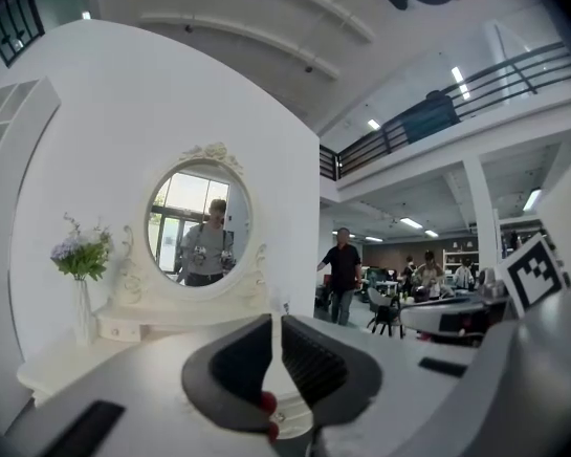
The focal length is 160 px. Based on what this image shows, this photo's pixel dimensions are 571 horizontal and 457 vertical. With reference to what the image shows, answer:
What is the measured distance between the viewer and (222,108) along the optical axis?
0.722 metres

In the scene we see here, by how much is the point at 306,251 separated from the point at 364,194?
95.67 inches

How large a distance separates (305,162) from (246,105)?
0.515m

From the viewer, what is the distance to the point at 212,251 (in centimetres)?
64.4

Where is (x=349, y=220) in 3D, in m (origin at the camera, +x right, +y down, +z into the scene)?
(2.030, -0.260, 4.847)

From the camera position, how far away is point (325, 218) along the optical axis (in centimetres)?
470.3

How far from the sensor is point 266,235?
29.94 inches

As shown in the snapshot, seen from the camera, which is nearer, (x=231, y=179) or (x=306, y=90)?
(x=231, y=179)

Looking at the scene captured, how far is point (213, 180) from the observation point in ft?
2.239

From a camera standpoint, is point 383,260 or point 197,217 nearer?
point 197,217

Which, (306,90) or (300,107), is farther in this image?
(300,107)

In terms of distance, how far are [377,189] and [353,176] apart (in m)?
0.587

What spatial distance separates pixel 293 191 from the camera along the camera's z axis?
0.903 m

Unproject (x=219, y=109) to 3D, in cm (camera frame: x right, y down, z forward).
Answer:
(-35.1, -65.3, 71.1)

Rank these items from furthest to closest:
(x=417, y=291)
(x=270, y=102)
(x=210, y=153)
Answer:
(x=417, y=291)
(x=270, y=102)
(x=210, y=153)

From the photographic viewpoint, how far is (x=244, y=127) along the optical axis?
2.543 ft

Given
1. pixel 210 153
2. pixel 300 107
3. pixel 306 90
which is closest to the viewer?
pixel 210 153

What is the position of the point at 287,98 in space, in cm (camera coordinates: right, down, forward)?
(9.4, -397.2, 406.9)

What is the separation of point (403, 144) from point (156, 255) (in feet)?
10.938

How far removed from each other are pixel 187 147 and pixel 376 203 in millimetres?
4051

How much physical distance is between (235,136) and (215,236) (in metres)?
0.518

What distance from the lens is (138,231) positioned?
0.474m

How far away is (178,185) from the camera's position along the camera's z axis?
0.599 metres
